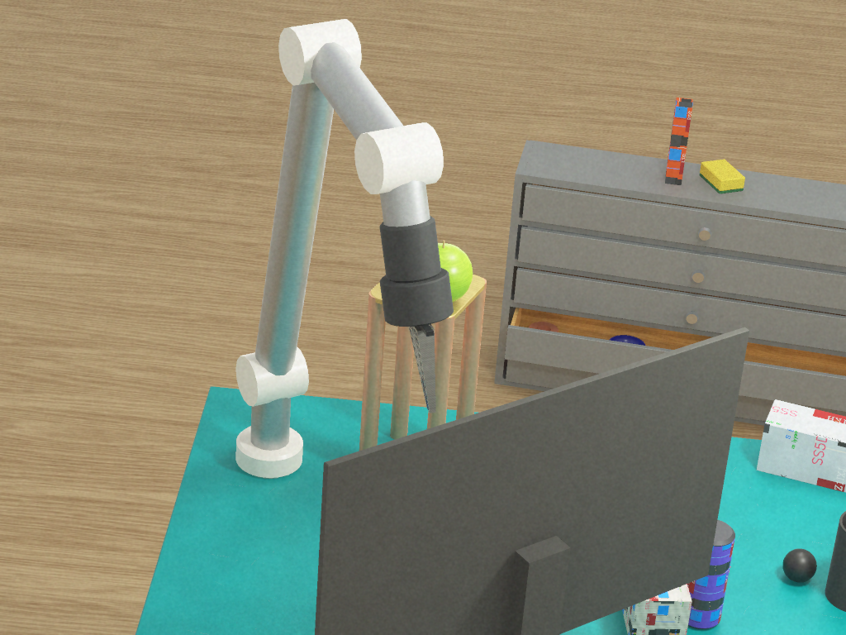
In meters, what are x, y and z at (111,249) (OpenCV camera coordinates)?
(-0.752, -0.165, 5.131)

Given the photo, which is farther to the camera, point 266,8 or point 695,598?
point 266,8

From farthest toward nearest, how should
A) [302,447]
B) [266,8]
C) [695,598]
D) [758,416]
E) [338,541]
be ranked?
[266,8], [758,416], [302,447], [695,598], [338,541]

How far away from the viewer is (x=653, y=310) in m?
4.545

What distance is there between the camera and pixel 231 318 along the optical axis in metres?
4.888

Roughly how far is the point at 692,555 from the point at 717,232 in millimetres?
2065

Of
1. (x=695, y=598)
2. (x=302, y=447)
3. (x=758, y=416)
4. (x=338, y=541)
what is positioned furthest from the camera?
(x=758, y=416)

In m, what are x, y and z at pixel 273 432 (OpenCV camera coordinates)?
(-0.196, 0.152, 2.795)

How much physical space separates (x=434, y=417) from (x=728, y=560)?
1.414 ft

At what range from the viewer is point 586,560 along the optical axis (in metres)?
2.325

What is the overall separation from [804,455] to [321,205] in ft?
8.817

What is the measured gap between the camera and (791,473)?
2890 mm

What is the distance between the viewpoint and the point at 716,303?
4.509 metres

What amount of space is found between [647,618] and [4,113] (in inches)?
141.81

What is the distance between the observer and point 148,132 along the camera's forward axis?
18.684 feet

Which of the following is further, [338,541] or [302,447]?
[302,447]

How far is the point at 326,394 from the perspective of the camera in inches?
182.55

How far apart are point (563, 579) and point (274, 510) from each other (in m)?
0.590

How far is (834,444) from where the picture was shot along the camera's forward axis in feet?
9.338

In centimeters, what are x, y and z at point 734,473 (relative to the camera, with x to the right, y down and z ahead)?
(42.5, 21.3, 289.8)

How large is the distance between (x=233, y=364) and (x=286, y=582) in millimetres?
2122

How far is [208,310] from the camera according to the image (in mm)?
4913
